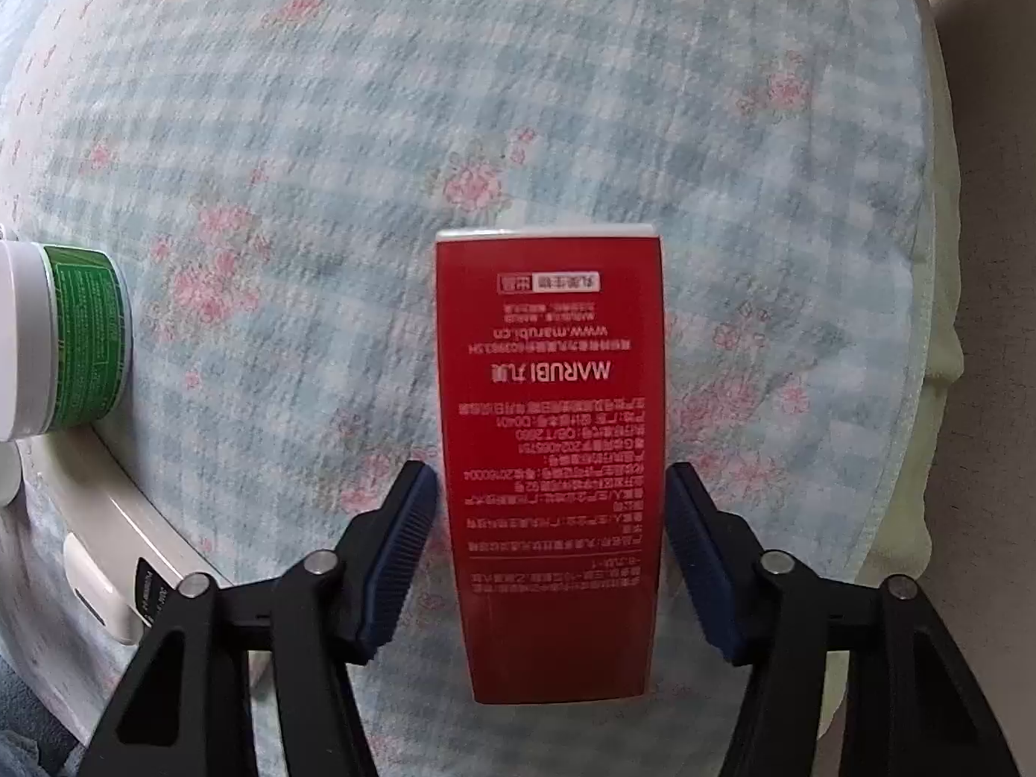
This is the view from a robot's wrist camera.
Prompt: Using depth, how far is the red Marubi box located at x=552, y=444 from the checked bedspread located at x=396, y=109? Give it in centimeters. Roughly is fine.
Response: 10

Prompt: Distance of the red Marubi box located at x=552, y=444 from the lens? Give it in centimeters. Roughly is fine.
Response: 8

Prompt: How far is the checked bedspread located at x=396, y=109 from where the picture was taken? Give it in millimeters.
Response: 111

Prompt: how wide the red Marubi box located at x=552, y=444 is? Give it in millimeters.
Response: 41

